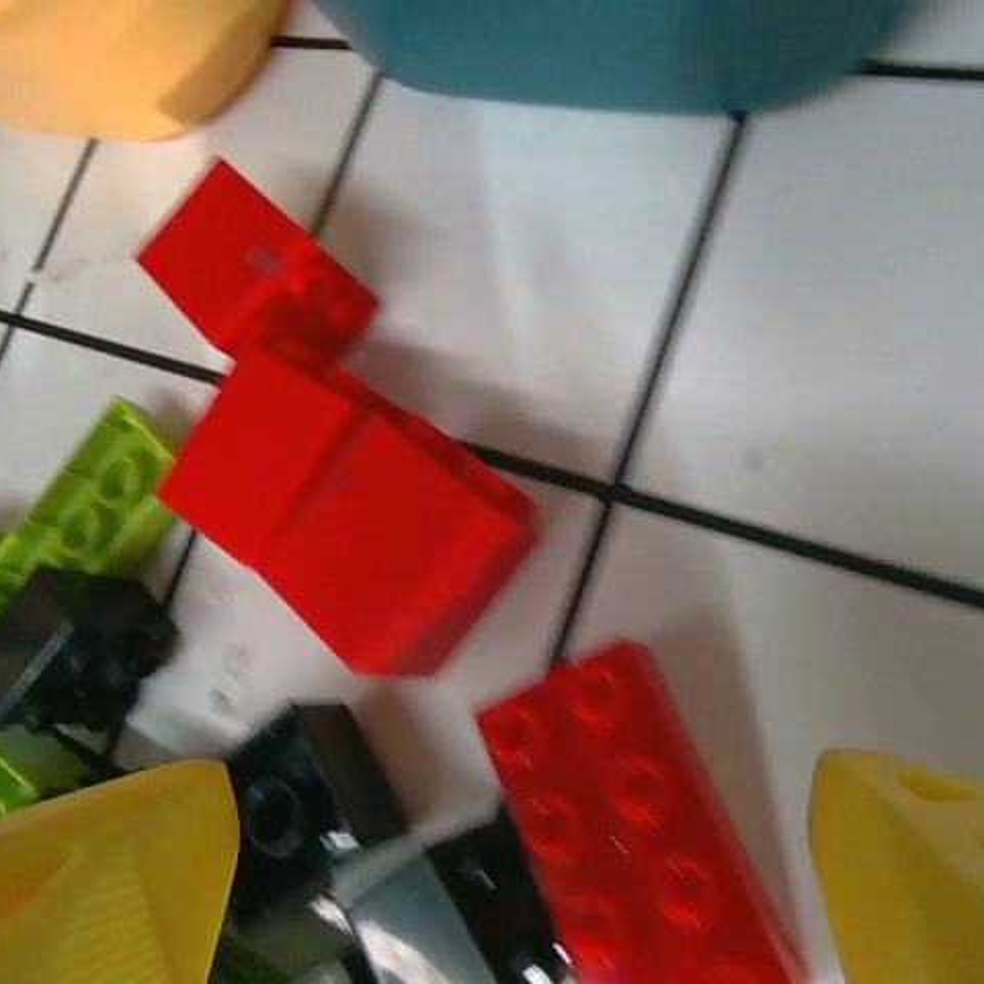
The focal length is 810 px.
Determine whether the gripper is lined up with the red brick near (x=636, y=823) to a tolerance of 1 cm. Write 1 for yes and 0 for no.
0

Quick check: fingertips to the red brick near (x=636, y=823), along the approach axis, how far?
24 mm along the approach axis.

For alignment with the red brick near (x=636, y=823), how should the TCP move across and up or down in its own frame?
It's 20 mm right and 31 mm down.

